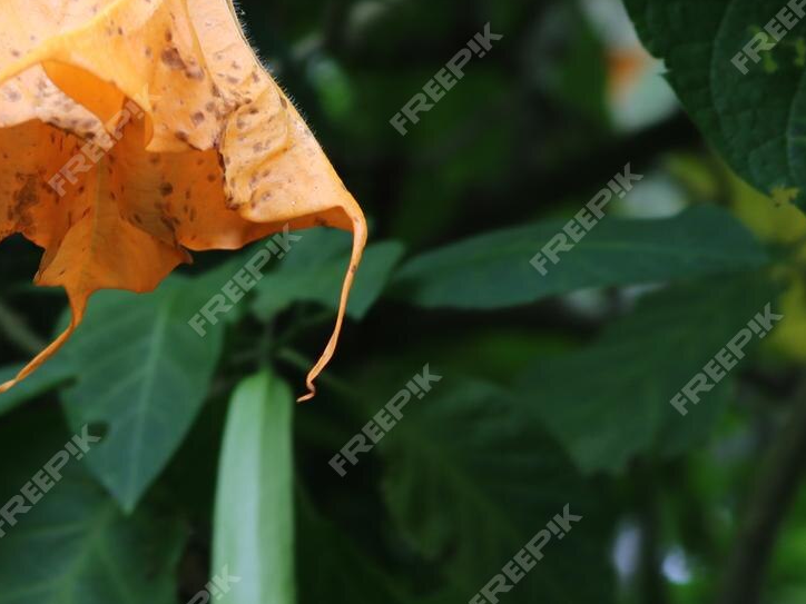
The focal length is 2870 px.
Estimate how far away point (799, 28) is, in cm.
69.5
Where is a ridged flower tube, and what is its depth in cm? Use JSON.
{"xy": [91, 39], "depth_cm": 55.0}
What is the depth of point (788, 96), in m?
0.688
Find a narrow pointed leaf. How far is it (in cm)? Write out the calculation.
Location: (140, 379)
Edge pixels: (111, 495), (167, 275)
Size in the image = sqrt((167 - 111)**2 + (495 - 275)**2) = 227 px
Real size ~ 5.9 cm
Depth = focal length * real size / size in the image = 2870 * 5.9 / 227 = 74.6 cm
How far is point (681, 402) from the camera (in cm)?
91.0
